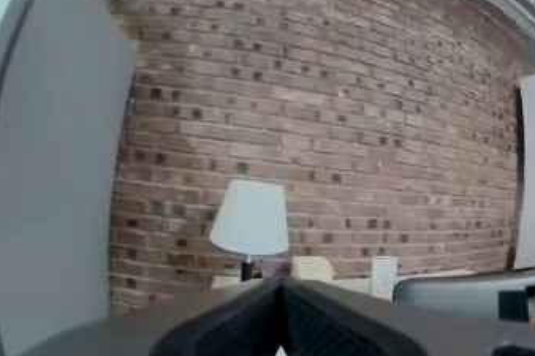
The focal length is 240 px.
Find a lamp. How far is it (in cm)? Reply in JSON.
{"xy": [249, 219], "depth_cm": 55.6}
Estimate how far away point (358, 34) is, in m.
0.963
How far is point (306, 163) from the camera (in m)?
0.884
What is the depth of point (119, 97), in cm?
64.7
